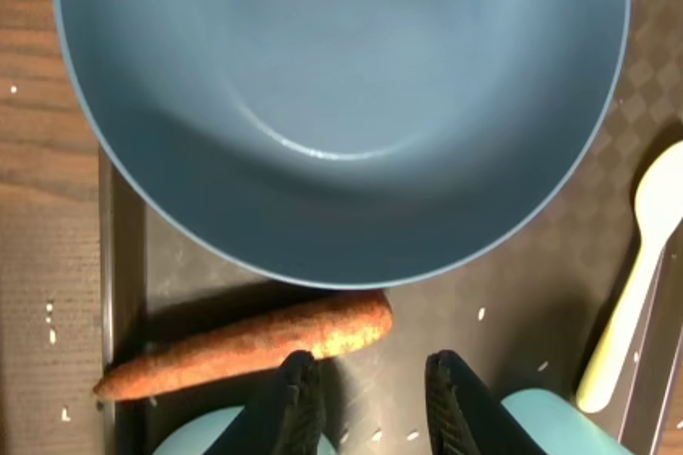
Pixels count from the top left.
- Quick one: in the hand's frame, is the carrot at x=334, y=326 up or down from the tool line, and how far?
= down: 82 millimetres
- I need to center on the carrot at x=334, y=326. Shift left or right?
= left
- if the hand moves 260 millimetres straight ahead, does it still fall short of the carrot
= no
